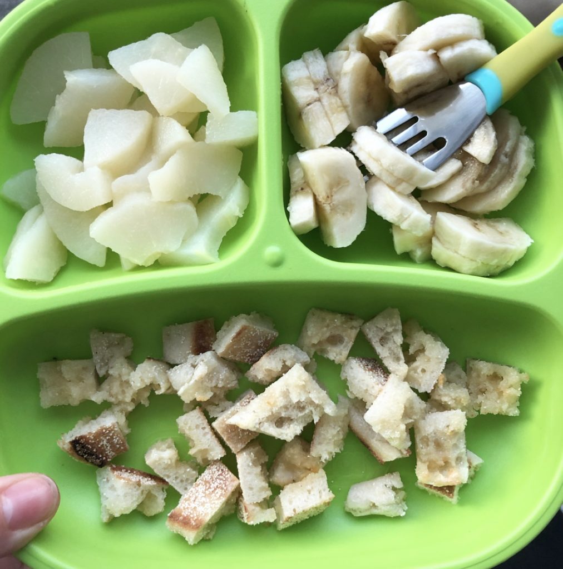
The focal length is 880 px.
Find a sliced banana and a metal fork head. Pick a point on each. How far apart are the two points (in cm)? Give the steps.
Sliced banana: pixel (335, 193), depth ≈ 27.4 cm
Metal fork head: pixel (437, 121), depth ≈ 27.8 cm
Gap in the image plane ≈ 4.0 cm
Depth gap = 27.8 − 27.4 = 0.4 cm
Total distance = √(gap in the image plane² + depth gap²) = √(4.0² + 0.4²) = 4.0 cm
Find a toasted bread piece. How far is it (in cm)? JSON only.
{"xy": [285, 405], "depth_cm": 27.5}
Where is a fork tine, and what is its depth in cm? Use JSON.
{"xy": [393, 120], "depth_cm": 28.0}
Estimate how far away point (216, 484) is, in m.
0.276
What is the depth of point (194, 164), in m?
0.273
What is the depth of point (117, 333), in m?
0.288
